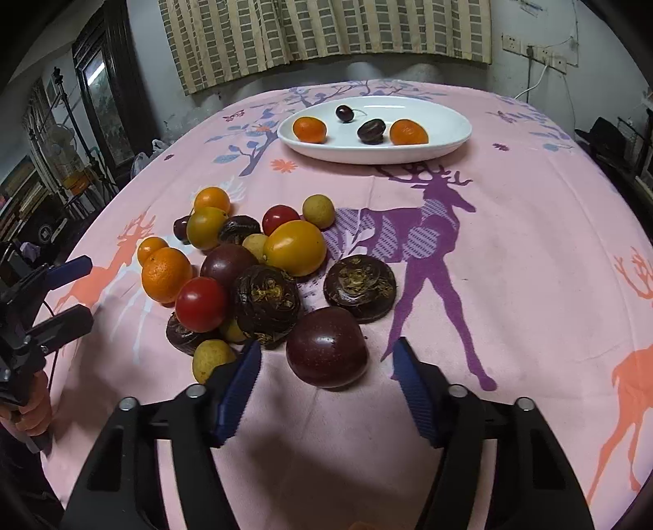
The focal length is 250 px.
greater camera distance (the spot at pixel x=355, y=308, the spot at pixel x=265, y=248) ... the spot at pixel x=265, y=248
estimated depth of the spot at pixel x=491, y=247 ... 16 cm
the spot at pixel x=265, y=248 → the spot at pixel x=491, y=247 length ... 16 cm
